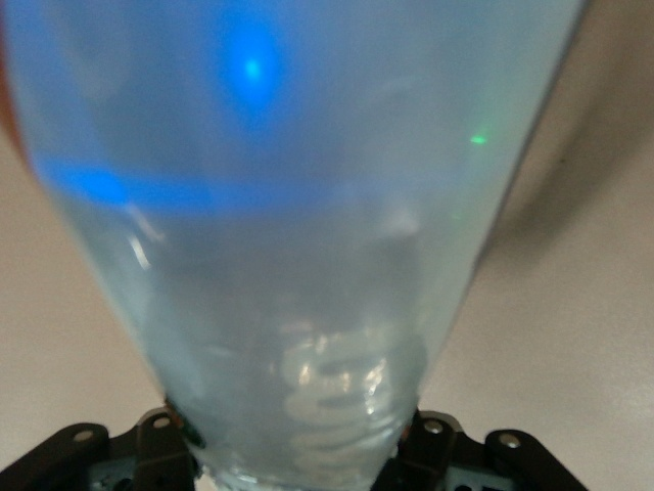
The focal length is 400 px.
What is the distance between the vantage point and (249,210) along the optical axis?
125 mm

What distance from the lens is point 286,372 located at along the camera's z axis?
15.7 centimetres

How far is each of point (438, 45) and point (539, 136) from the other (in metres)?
0.038

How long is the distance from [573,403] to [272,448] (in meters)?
0.159

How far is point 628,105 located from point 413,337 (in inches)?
4.30

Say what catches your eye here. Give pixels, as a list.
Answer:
- clear container [297, 205]

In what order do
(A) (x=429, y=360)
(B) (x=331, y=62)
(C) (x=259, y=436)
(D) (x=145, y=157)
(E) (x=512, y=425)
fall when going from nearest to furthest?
(B) (x=331, y=62), (D) (x=145, y=157), (C) (x=259, y=436), (A) (x=429, y=360), (E) (x=512, y=425)

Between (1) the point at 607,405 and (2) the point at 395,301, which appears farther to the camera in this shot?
(1) the point at 607,405

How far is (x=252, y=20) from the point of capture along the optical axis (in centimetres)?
9.0

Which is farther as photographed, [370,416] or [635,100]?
[370,416]

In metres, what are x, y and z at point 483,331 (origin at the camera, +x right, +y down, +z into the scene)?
(0.065, 0.035, 0.168)

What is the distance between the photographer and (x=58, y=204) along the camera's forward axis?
0.137 meters

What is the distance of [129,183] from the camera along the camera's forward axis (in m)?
0.125

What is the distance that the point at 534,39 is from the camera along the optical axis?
0.091 metres

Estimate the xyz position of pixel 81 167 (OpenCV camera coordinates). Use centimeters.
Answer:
(-7.8, -2.6, 12.4)

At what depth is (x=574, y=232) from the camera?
12.7 cm

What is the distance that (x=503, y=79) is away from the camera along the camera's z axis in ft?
0.320

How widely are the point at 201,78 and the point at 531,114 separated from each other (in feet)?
0.281
